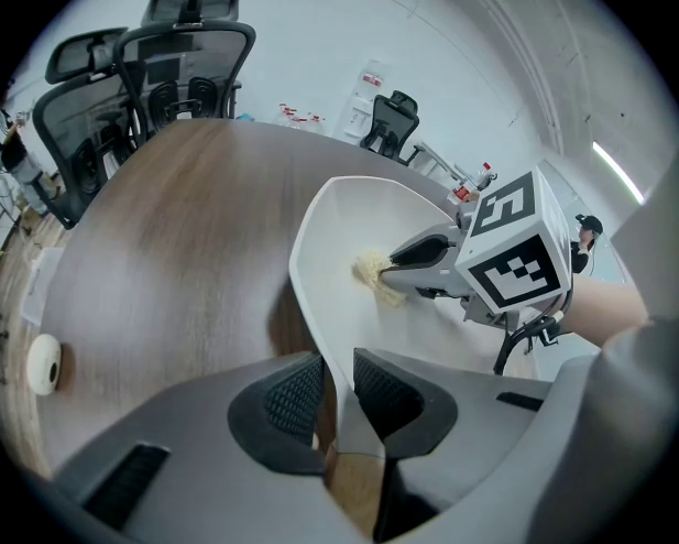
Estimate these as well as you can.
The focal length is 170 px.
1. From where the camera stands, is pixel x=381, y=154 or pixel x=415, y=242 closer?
Pixel x=415, y=242 is closest.
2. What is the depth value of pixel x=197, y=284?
14.9 cm or so.
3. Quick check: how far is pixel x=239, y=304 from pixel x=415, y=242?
They're about 22.7 cm apart.
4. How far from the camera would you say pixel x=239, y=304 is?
It's about 15.9 cm away.
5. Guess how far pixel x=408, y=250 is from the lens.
21.4 cm.
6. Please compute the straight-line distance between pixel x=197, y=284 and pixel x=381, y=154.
About 203.7 cm apart.
